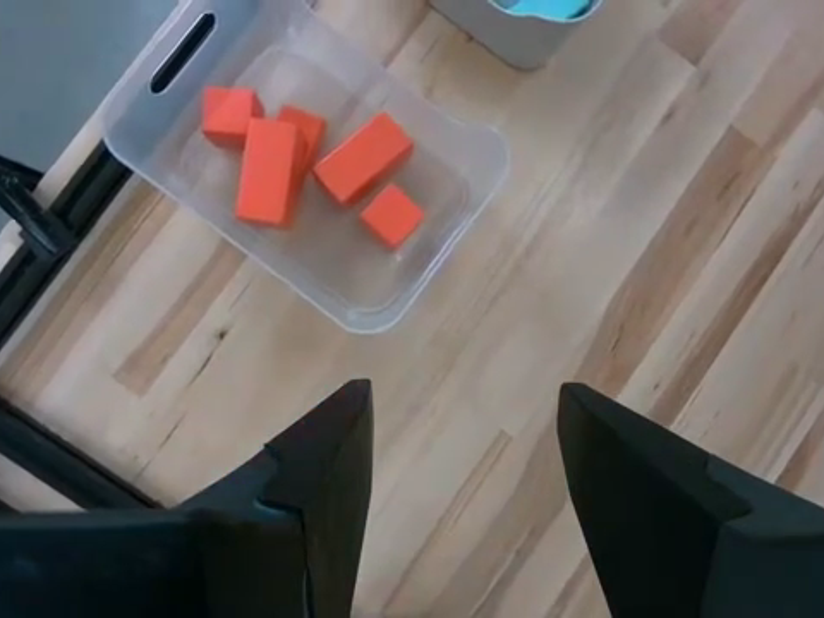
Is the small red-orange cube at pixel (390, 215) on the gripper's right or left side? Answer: left
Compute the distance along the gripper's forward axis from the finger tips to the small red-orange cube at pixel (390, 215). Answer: 0.258 m
